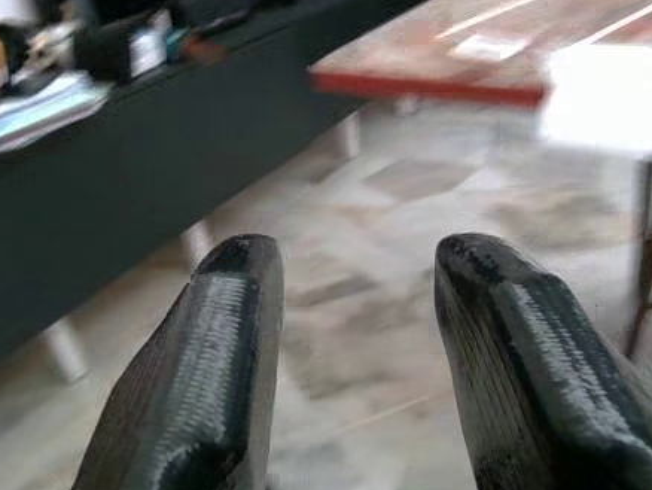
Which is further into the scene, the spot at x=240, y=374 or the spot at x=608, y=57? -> spot at x=608, y=57
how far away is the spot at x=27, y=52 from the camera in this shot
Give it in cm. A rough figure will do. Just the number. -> 99
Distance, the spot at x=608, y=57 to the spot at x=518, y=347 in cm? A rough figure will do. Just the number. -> 40
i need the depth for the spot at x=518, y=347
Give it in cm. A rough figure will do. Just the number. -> 7
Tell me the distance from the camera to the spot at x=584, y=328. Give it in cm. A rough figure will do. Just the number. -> 7
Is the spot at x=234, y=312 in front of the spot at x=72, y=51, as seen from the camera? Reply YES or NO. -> YES
